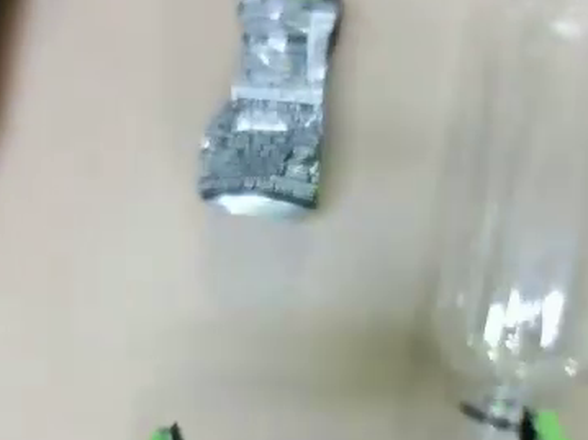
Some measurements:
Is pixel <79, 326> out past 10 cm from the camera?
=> yes
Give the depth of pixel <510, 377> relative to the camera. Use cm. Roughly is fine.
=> 27 cm or so.
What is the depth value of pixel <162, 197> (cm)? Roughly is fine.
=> 29 cm or so.
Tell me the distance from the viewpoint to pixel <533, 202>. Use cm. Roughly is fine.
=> Pixel <533, 202> sits about 27 cm away.
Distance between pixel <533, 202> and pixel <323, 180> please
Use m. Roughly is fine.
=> It comes to 0.10 m.
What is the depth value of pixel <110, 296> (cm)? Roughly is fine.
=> Approximately 29 cm.
